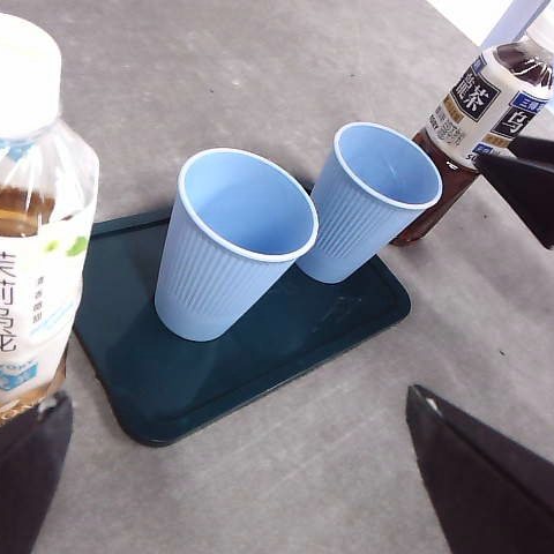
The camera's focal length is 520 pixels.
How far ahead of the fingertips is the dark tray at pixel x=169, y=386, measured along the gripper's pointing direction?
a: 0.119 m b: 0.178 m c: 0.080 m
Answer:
b
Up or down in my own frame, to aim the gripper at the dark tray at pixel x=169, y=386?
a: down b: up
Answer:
a
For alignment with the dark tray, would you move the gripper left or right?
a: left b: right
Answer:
a
